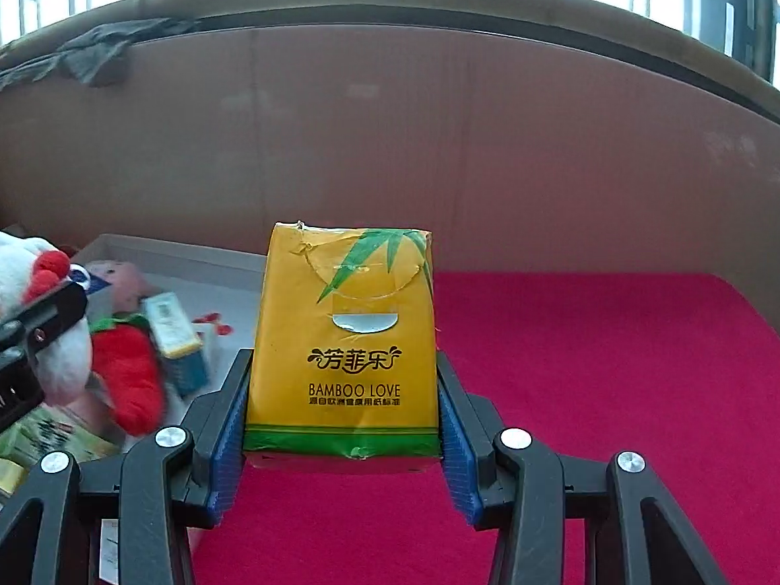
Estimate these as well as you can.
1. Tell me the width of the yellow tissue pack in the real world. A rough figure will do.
The span of the yellow tissue pack from edge to edge is 5 centimeters.
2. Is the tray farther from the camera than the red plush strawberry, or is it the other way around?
Between the tray and the red plush strawberry, the one lying at greater depth is the tray.
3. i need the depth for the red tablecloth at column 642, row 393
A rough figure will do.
The camera depth at the red tablecloth is 26 centimeters.
